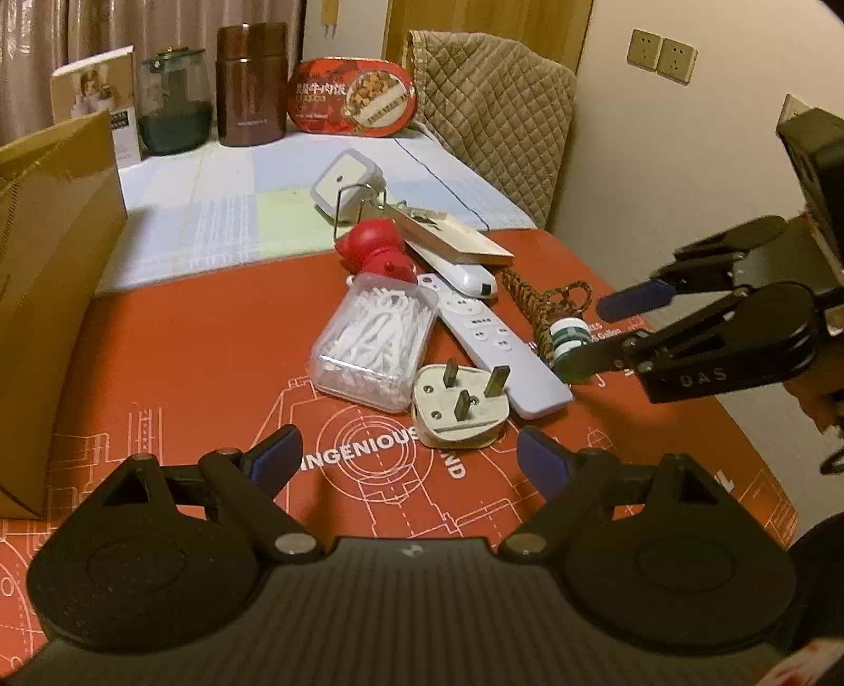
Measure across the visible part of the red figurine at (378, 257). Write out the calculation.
Real span ≈ 4.4 cm
Edges: (352, 271), (404, 244)
Span in pixels = √((404 - 352)² + (271 - 244)²) = 59 px
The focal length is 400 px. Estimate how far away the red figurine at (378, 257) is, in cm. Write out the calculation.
Depth = focal length × real span / span in pixels = 400 × 4.4 / 59 = 29.8 cm
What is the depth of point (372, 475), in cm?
18.8
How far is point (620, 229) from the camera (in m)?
0.801
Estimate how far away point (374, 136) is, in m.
0.561
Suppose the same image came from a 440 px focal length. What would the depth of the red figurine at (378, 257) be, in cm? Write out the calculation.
Depth = focal length × real span / span in pixels = 440 × 4.4 / 59 = 32.8 cm
